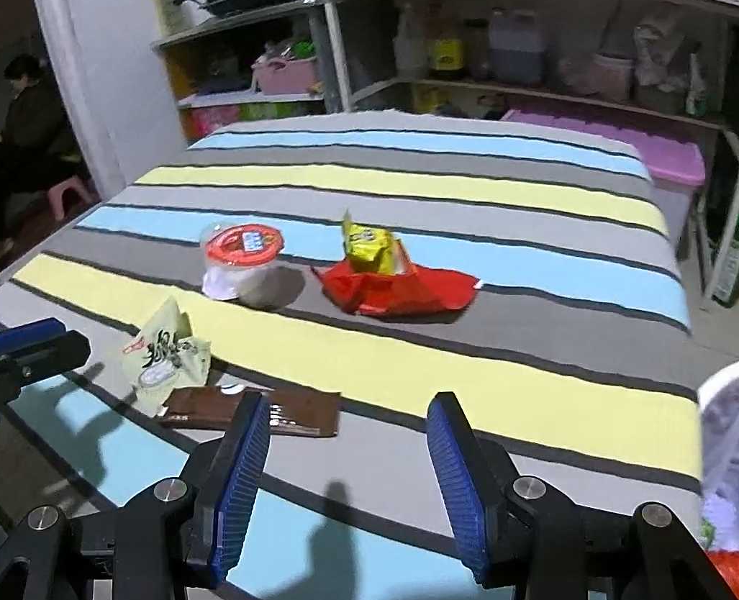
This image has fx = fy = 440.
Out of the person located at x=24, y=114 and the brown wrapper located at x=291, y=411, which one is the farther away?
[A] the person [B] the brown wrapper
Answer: [A] the person
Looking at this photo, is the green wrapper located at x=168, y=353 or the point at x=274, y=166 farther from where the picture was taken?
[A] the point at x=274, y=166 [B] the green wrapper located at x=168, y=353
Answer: [A] the point at x=274, y=166
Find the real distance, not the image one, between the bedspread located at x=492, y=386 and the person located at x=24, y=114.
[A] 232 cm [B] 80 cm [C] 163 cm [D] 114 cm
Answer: [A] 232 cm
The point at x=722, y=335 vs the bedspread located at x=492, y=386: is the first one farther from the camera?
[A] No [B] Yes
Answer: [B] Yes
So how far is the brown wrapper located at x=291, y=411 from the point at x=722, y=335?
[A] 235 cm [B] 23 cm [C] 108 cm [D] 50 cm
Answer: [C] 108 cm
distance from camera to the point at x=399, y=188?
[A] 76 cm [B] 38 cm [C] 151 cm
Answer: [B] 38 cm
